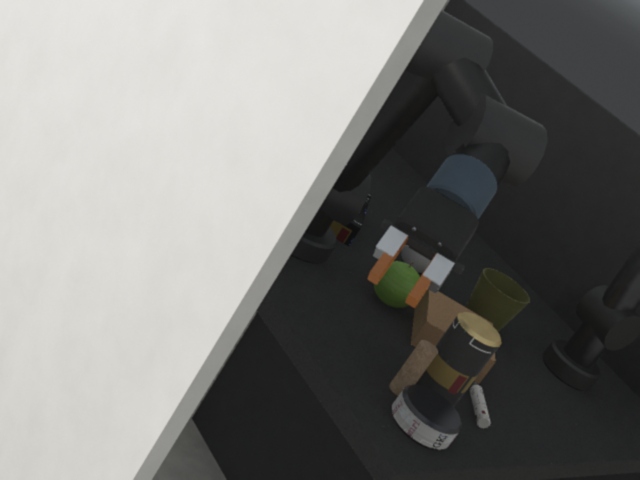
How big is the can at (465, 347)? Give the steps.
True size ~ 11.1 cm
Opposite edges: (435, 390), (485, 320)
Apparent size = sqrt((485 - 435)**2 + (390 - 320)**2) = 86 px
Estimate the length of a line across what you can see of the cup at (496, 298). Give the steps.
True size ~ 8.0 cm
Opposite edges: (476, 283), (516, 314)
Apparent size = sqrt((516 - 476)**2 + (314 - 283)**2) = 51 px
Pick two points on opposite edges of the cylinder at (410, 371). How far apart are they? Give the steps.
True size ~ 8.1 cm
Opposite edges: (395, 393), (431, 343)
Apparent size = sqrt((431 - 395)**2 + (393 - 343)**2) = 62 px
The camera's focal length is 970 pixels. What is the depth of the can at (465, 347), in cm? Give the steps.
Distance = focal length * true size / apparent size = 970 * 11.1 / 86 = 125.2 cm
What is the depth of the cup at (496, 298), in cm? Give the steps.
Distance = focal length * true size / apparent size = 970 * 8.0 / 51 = 152.2 cm
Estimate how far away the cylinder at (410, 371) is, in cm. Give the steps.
Distance = focal length * true size / apparent size = 970 * 8.1 / 62 = 126.7 cm
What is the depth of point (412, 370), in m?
1.23
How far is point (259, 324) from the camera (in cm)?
244.9
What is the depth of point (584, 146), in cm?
183.9
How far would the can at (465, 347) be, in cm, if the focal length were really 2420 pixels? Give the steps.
Distance = focal length * true size / apparent size = 2420 * 11.1 / 86 = 312.3 cm
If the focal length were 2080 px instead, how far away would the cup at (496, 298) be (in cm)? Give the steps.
Distance = focal length * true size / apparent size = 2080 * 8.0 / 51 = 326.3 cm
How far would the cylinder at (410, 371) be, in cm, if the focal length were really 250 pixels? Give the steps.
Distance = focal length * true size / apparent size = 250 * 8.1 / 62 = 32.7 cm
